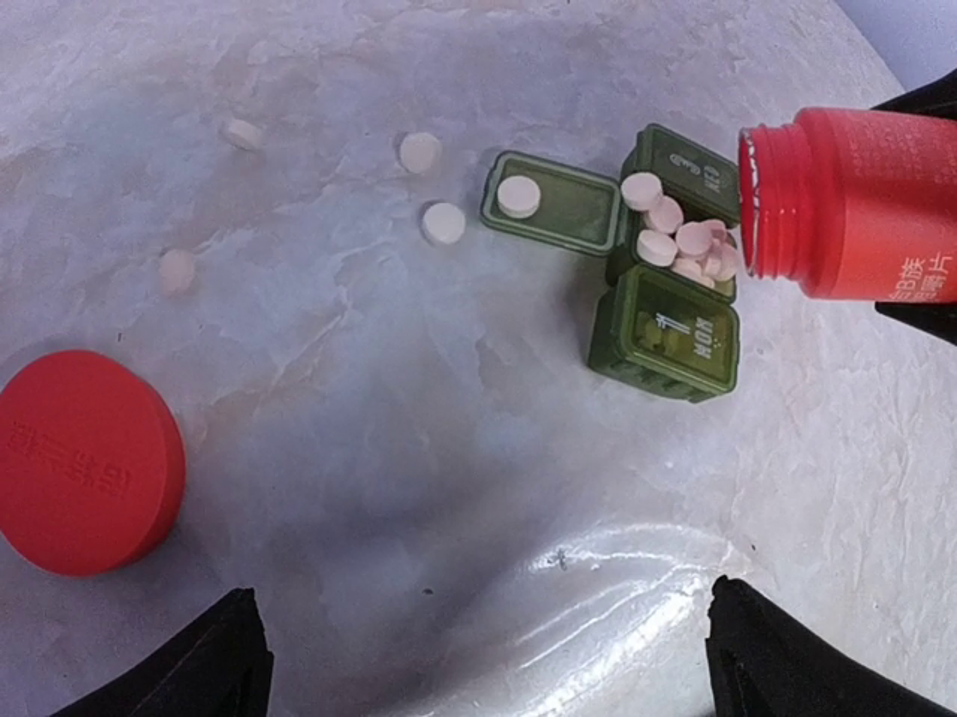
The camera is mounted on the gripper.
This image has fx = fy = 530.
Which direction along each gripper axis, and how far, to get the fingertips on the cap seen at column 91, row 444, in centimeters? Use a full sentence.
In the tool frame, the cap seen at column 91, row 444 is offset from the fingertips by 8.6 cm left, 2.9 cm up and 1.3 cm forward.
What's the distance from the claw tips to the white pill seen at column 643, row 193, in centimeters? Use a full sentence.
Measured at the fingertips, my distance to the white pill seen at column 643, row 193 is 12.2 cm.
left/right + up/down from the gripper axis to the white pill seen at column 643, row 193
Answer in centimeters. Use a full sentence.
In gripper coordinates, pointing the fingers straight at the white pill seen at column 643, row 193 calls for a shift of 4.7 cm right and 6.7 cm up.
